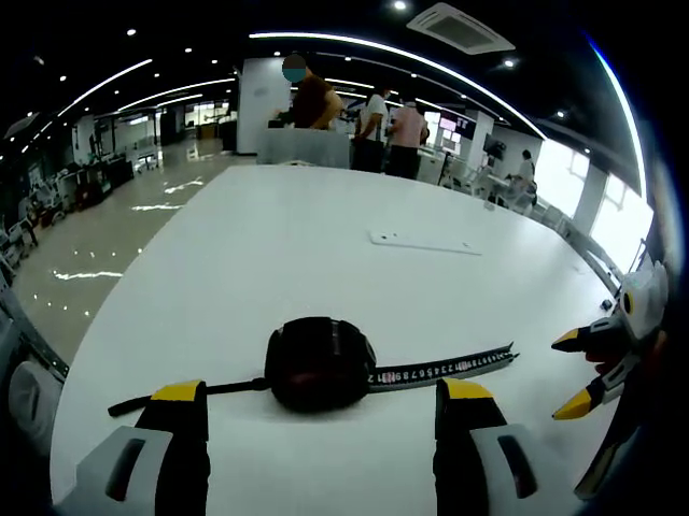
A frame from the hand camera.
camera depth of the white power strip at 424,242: 0.462m
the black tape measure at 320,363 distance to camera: 0.145m
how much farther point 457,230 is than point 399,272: 0.193m
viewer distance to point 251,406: 0.173m
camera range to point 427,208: 0.655m
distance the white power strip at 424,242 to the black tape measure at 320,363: 0.400m
